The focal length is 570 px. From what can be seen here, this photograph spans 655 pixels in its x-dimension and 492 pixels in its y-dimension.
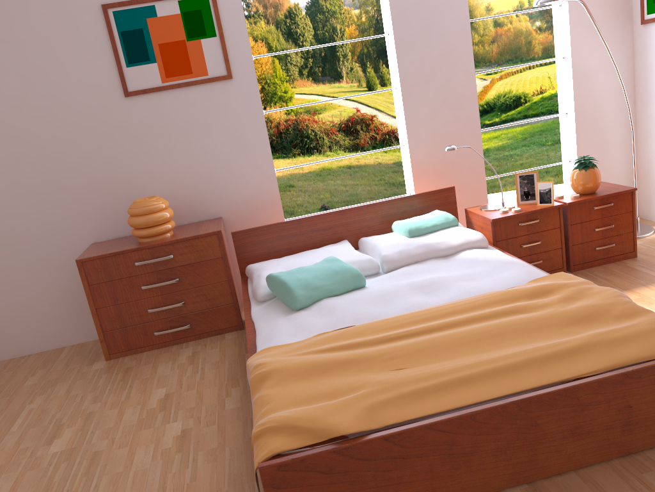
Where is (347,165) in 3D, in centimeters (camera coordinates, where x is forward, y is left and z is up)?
(581, -20, 82)

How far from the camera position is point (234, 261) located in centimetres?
371

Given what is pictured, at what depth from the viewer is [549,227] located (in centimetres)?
327

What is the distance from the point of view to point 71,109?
333 cm

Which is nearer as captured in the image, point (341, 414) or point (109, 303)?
point (341, 414)

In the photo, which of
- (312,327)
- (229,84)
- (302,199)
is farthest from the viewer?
(302,199)

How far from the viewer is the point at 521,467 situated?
1741mm

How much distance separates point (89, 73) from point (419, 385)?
2.68 meters

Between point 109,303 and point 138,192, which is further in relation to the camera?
point 138,192

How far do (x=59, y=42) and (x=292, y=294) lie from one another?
6.68 feet

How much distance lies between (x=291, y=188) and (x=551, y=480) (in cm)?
434

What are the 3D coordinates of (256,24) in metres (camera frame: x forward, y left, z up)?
(5.34, 0.67, 2.08)

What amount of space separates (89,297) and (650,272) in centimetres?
314

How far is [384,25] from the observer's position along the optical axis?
369 cm

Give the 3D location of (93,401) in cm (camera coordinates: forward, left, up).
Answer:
(282, 116, -77)

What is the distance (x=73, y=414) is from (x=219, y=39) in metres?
2.21

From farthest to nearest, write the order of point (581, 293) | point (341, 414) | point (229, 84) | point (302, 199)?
point (302, 199)
point (229, 84)
point (581, 293)
point (341, 414)

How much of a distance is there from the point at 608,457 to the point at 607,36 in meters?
3.05

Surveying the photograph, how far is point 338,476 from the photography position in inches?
64.4

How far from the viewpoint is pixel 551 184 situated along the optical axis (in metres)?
3.22

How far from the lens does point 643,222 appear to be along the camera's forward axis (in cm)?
403

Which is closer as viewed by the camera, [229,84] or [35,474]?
[35,474]

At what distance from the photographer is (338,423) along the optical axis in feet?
5.47
